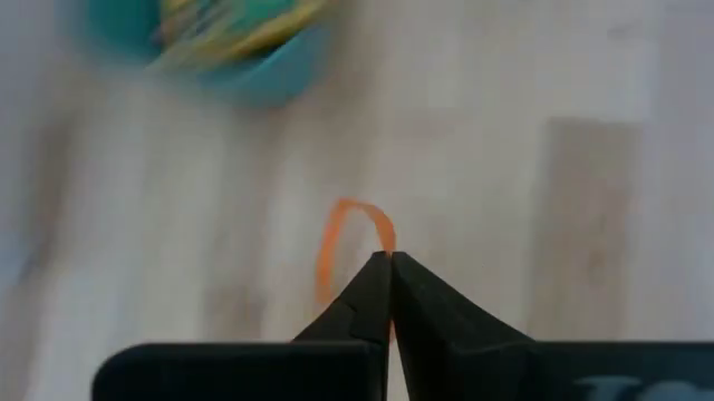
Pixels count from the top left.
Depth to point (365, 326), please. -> Depth: 6.3 cm.
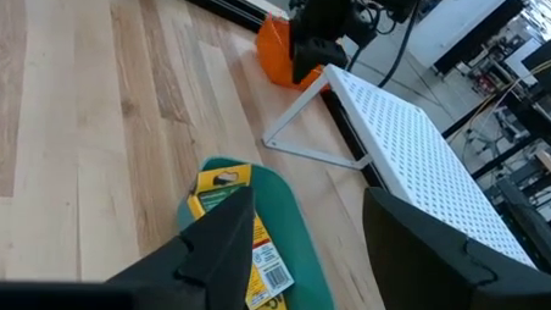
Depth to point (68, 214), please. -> Depth: 29.3 cm.
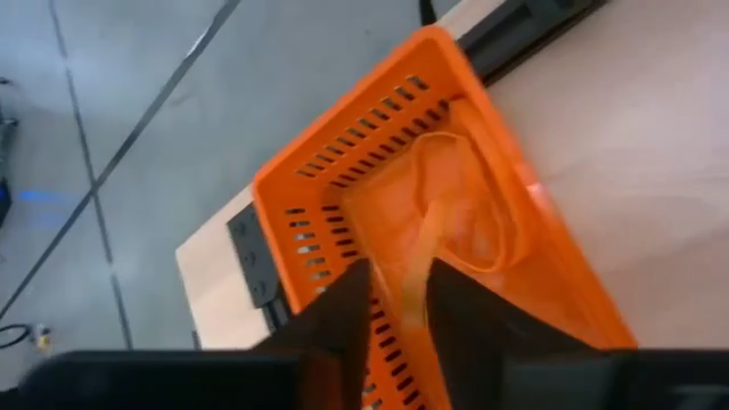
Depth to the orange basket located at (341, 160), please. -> Depth: 18.4 cm.
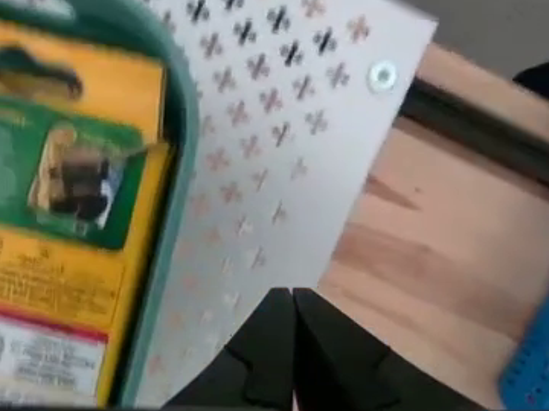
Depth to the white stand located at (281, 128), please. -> Depth: 16.1 cm.
